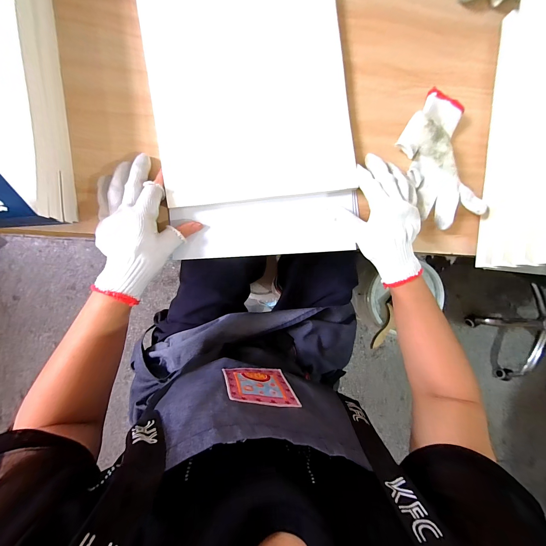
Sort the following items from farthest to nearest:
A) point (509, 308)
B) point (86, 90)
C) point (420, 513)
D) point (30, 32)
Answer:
point (509, 308)
point (86, 90)
point (30, 32)
point (420, 513)

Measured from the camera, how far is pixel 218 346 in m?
0.437

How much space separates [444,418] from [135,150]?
20.14 inches

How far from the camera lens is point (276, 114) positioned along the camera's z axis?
1.201ft

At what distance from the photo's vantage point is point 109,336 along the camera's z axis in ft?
0.969

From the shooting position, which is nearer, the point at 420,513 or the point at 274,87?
the point at 420,513

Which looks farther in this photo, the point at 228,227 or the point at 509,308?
the point at 509,308

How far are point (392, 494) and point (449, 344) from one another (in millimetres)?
198

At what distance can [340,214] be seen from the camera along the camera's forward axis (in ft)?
1.155

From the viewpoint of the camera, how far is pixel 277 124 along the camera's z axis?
0.367m

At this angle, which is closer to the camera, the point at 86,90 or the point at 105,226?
the point at 105,226

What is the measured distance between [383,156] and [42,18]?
46.6 centimetres

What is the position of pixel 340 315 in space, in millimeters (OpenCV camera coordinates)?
(132, 84, 481)

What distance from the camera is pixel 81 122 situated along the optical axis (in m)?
0.328

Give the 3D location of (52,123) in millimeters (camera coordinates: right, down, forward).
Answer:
(-263, -178, 291)

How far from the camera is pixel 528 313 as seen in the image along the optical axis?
127.3 cm

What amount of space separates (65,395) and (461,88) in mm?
681

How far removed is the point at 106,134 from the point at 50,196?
0.118 metres

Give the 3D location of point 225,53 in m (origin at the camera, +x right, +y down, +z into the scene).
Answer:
(-0.068, -0.316, 0.351)

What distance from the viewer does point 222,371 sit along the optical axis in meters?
0.312

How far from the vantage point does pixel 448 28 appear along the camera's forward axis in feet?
1.238

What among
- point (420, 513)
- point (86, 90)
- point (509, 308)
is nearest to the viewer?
point (420, 513)

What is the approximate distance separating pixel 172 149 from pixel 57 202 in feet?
0.492
